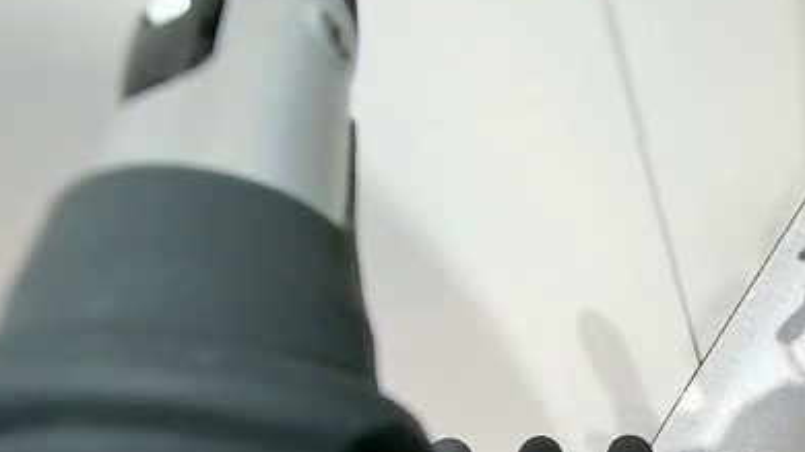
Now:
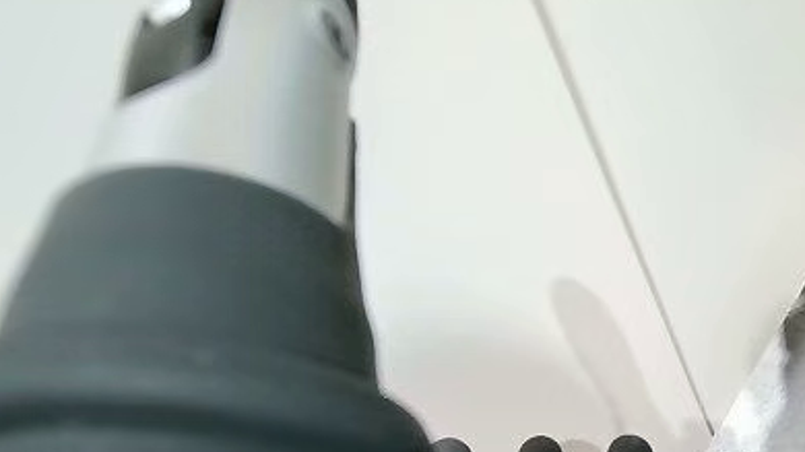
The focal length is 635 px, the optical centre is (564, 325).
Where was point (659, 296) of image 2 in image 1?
[652, 201]
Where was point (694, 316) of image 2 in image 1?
[685, 231]
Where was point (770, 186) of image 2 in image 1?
[764, 103]
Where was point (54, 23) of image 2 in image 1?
out of view
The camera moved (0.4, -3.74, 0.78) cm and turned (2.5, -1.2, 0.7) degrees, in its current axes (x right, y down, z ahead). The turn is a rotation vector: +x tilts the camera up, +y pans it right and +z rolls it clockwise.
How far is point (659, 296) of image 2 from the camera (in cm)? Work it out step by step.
Match in image 1: (652, 201)
Lens distortion: small
With the camera's turn undone = (652, 201) rotated by (-2.5, 1.2, -0.7) degrees = (664, 228)
Parallax in y = 228 − 296 = -68 px
Pixels from centre = 228 − 325 = -97 px
Depth = (focal length × move down − pixels from centre × move ahead) / parallax = (635 × (-3.74) − (-97) × 0.78) / (-68) = (-2374.9 − (-75.66)) / (-68) = -2299.24 / (-68) = 33.8 cm
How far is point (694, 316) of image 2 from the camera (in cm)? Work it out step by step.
Match in image 1: (685, 231)
Lens distortion: small
With the camera's turn undone = (685, 231) rotated by (-2.5, 1.2, -0.7) degrees = (697, 257)
Parallax in y = 257 − 316 = -59 px
Pixels from centre = 257 − 325 = -68 px
Depth = (focal length × move down − pixels from centre × move ahead) / parallax = (635 × (-3.74) − (-68) × 0.78) / (-59) = (-2374.9 − (-53.04)) / (-59) = -2321.86 / (-59) = 39.4 cm
